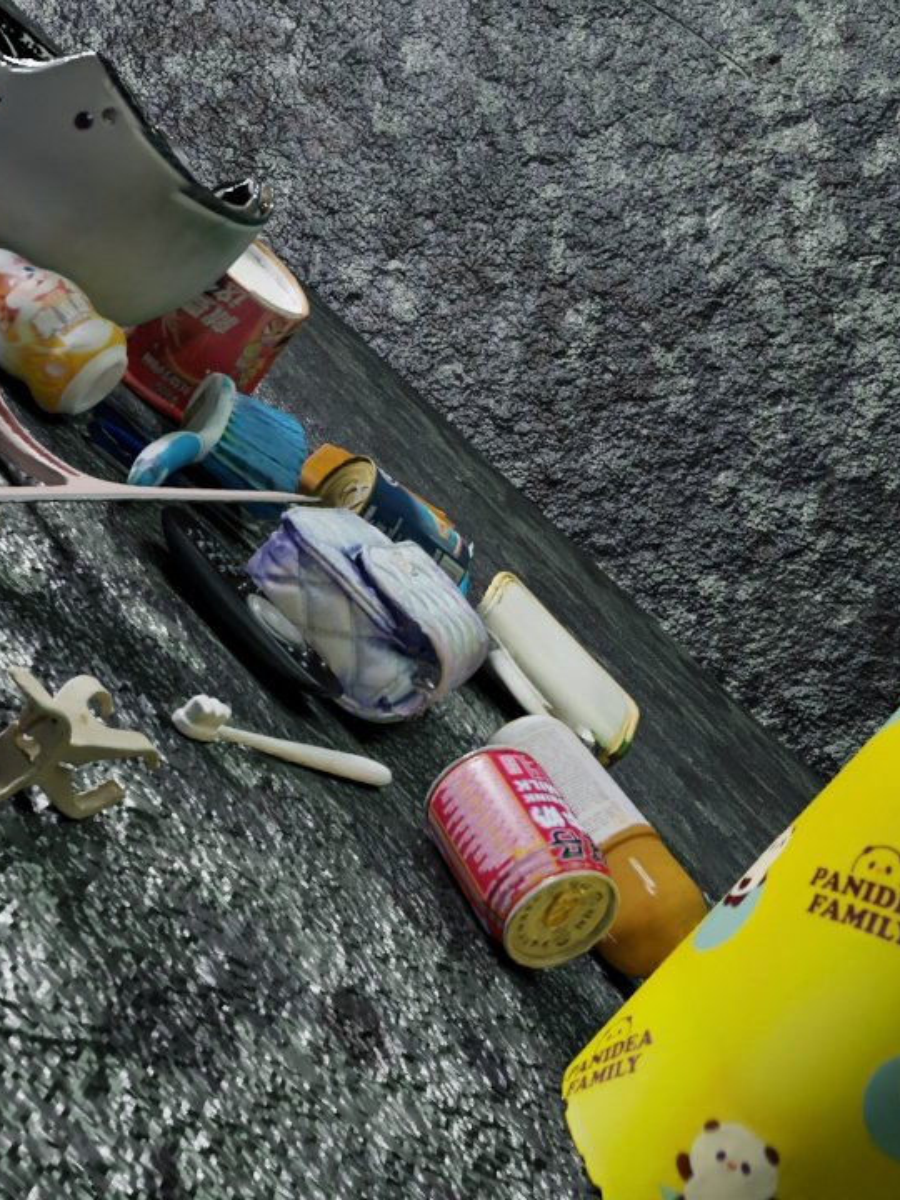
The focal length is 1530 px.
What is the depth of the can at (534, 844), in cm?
74.1
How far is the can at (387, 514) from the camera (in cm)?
112.3
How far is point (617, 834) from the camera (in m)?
0.823
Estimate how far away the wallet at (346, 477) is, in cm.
124.2
